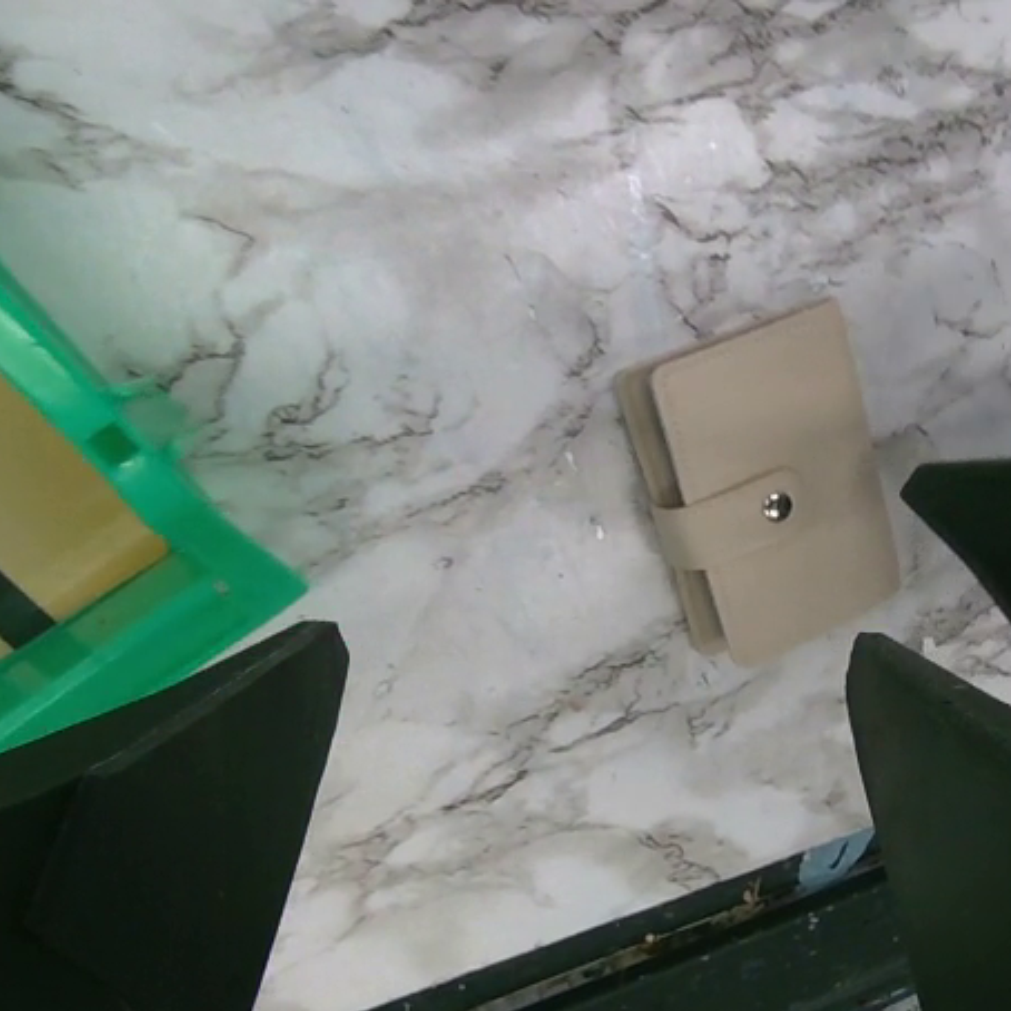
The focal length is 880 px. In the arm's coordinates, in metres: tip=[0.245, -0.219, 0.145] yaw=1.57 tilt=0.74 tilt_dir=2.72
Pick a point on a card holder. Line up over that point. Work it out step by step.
Card holder: at (747, 428)
Where the gripper would land: (452, 524)
Error right in the picture ≈ 0.090 m
Error up in the picture ≈ 0.028 m
Picture right, in the arm's axes = (cos(yaw), sin(yaw)) = (cos(1.57), sin(1.57)) = (0.001, 1.000)
Picture up, in the arm's axes = (-sin(yaw), cos(yaw)) = (-1.000, 0.001)
Move = error right × picture right + error up × picture up = 0.090 × (0.001, 1.000) + 0.028 × (-1.000, 0.001) = (-0.028, 0.090) m
Goal = tip + move = (0.245, -0.219) + (-0.028, 0.090) = (0.217, -0.129) m
Length of the move = √((-0.028)² + 0.090²) = 0.094 m
Lined up to begin with (within 0.02 m)? 0.094 ≥ 0.02, so no
